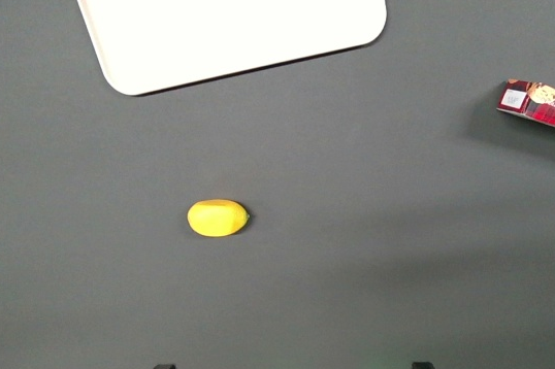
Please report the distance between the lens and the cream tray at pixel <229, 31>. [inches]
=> Depth: 19.8 in.
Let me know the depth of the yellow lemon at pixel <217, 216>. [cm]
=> Approximately 56.2 cm.
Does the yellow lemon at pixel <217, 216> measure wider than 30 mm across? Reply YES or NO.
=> YES.
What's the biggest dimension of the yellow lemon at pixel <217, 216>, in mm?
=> That's around 88 mm.
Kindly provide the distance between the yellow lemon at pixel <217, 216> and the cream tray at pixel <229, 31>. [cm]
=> Roughly 24.1 cm in a straight line.
